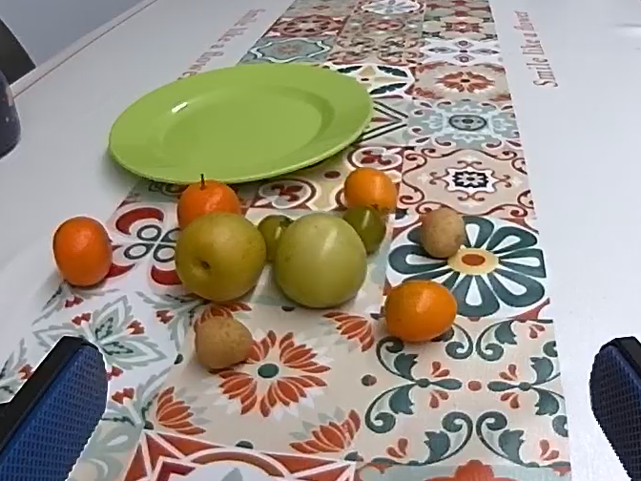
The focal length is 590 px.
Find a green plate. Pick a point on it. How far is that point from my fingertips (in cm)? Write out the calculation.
Where the fingertips would meet: at (354, 328), depth ≈ 12.9 cm
Green plate: at (247, 122), depth ≈ 51.1 cm
Ahead = object depth − fingertip depth = 51.1 − 12.9 = 38.2 cm
Right of the fingertips ≈ -9.1 cm
Down from the fingertips ≈ -7.4 cm
Straight-line distance = √(ahead² + right² + down²) = √(38.2² + (-9.1)² + (-7.4)²) = 40.0 cm
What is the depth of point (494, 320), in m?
0.30
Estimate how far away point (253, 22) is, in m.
0.80
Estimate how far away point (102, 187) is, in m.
0.44
